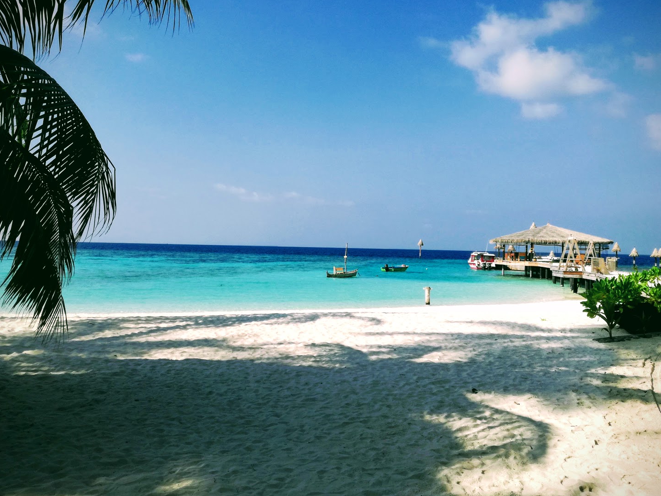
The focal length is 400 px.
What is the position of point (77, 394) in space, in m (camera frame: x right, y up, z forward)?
(-3.18, -1.84, 5.06)

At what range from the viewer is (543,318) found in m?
10.6

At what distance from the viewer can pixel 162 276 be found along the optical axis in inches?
1255

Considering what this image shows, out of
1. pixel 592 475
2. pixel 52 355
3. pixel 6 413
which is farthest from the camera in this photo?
pixel 52 355

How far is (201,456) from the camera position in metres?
3.58

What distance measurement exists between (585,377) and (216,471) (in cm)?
495

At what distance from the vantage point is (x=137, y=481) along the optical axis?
3156mm

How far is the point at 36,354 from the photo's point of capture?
22.8 ft

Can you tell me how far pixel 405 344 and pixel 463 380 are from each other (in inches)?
90.9

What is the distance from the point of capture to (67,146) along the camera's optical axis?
3.80 meters

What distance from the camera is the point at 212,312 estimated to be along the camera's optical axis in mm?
14198

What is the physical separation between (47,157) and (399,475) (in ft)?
13.5

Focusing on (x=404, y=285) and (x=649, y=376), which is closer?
(x=649, y=376)

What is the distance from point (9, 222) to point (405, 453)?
4016 mm

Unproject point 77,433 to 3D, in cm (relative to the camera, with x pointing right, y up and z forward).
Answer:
(-251, -183, 398)

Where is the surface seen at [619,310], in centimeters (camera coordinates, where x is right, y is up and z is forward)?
(565, -122, 791)

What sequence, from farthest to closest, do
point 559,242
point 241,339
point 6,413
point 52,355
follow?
point 559,242 > point 241,339 > point 52,355 > point 6,413

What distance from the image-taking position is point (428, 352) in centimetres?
729

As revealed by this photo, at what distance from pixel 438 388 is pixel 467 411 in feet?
2.63

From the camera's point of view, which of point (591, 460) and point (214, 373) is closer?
point (591, 460)

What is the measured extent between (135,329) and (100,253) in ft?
251

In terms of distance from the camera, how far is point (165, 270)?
39.0 metres

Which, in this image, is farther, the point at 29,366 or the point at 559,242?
the point at 559,242
